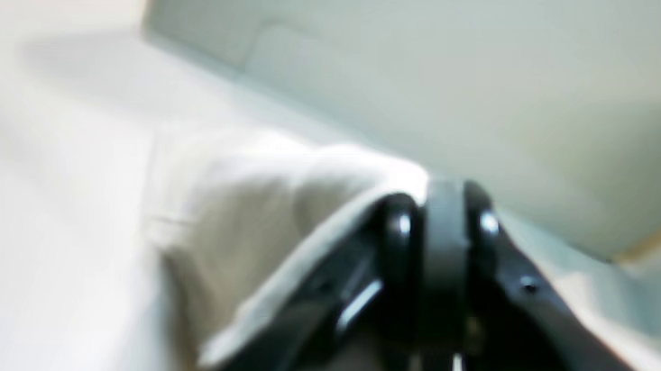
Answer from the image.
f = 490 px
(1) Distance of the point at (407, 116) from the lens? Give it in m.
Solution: 0.612 m
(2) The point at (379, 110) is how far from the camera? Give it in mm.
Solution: 613 mm
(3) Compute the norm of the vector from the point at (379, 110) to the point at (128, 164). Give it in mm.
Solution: 280 mm
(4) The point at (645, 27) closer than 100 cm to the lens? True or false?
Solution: True
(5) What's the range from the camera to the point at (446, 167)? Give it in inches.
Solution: 26.0 in
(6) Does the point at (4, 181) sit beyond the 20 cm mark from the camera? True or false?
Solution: True
